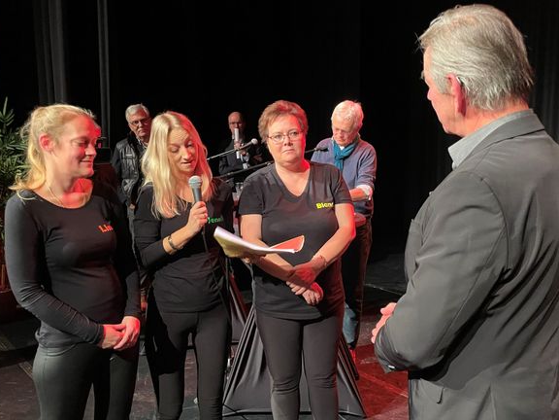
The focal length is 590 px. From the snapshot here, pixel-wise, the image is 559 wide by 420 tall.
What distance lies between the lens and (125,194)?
4955 millimetres

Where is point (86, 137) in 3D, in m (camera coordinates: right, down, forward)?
(-0.63, -0.24, 1.99)

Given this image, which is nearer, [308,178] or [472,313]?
[472,313]

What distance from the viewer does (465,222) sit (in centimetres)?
101

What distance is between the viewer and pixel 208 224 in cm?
234

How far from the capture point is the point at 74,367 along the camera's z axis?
1.96 m

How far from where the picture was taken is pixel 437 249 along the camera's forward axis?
3.43ft

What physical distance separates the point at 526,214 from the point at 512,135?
16cm

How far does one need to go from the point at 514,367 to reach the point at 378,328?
0.91 ft

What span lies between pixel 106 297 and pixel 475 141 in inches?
54.8

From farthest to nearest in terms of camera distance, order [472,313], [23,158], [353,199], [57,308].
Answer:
[23,158] > [353,199] > [57,308] > [472,313]

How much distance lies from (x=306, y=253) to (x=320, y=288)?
0.15 metres

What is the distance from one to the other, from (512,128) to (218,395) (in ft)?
5.48

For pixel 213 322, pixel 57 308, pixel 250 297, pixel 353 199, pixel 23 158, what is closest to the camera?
pixel 57 308

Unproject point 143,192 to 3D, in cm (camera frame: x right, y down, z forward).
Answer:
(-54, -7, 237)

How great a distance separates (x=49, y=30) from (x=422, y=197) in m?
5.17

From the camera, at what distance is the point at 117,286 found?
2.10 m

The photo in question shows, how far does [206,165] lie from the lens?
8.04 ft

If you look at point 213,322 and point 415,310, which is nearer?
point 415,310

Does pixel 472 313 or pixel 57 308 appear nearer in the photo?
pixel 472 313

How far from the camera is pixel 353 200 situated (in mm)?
3676

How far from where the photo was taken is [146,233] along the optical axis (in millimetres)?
2342

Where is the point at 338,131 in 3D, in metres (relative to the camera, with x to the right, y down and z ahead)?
(0.38, -0.50, 3.78)
